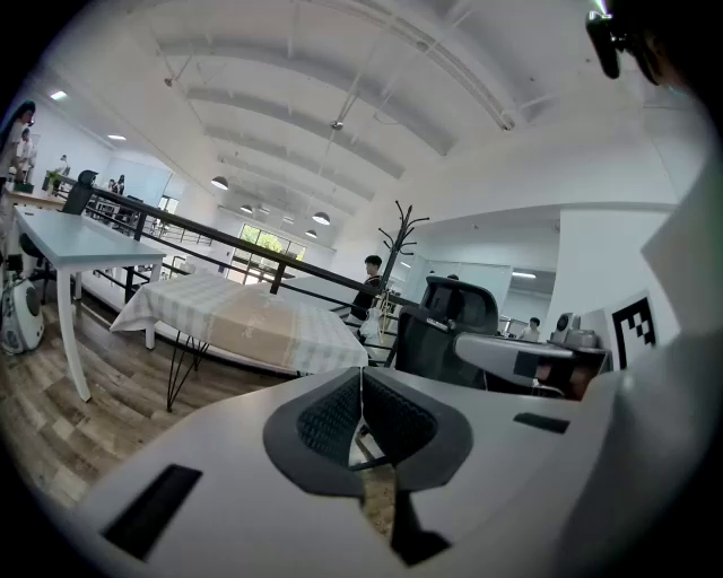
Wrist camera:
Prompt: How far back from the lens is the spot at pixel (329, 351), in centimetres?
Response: roughly 67.4 cm

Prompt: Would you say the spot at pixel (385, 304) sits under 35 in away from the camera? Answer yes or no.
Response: no

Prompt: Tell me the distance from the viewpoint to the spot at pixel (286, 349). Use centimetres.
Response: roughly 60.4 cm

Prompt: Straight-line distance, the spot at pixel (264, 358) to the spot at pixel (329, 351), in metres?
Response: roughly 0.256 m

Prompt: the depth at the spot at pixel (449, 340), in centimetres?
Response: roughly 53.2 cm

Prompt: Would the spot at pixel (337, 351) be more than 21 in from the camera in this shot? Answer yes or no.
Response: yes

